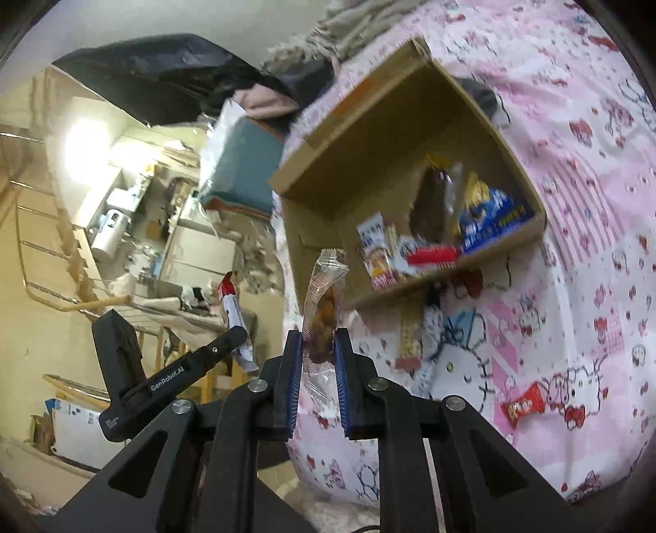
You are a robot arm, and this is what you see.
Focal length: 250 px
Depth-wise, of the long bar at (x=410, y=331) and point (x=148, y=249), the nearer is the long bar at (x=410, y=331).
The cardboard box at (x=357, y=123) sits 24.5 centimeters from the camera.
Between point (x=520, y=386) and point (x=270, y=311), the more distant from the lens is point (x=270, y=311).
